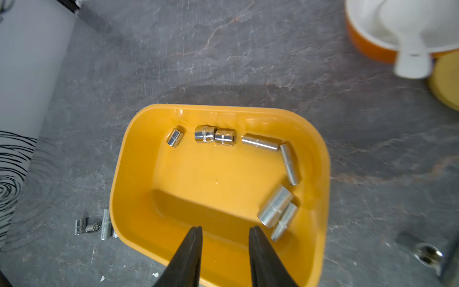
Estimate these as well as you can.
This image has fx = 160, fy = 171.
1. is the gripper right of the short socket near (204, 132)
yes
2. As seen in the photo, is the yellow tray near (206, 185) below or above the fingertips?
above
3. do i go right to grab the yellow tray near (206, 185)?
no
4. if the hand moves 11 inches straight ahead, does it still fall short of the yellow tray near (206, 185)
no
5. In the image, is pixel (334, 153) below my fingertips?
no
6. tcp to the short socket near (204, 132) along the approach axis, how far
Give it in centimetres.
14.6 centimetres
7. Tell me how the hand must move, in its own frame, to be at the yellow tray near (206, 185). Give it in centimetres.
2.8 centimetres to the left, then 6.8 centimetres down, then 12.0 centimetres forward
